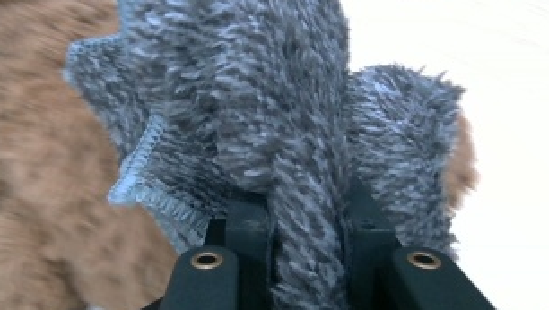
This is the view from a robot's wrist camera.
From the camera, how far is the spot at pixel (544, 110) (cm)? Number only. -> 27.3
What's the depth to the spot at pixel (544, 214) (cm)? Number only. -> 23.6
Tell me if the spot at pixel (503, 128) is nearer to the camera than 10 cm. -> No
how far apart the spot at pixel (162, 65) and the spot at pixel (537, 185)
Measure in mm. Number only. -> 249
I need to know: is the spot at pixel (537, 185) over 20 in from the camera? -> No
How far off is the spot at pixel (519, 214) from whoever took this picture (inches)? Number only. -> 9.3
